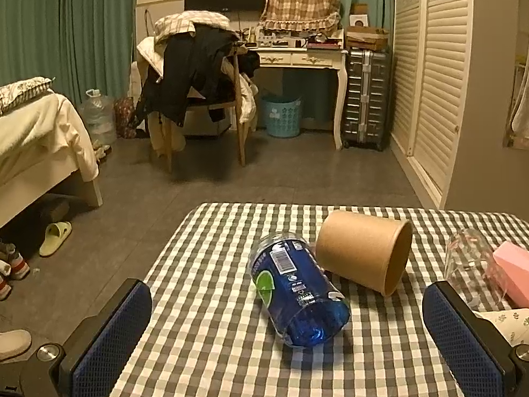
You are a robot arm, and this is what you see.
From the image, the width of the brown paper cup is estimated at 72 mm.
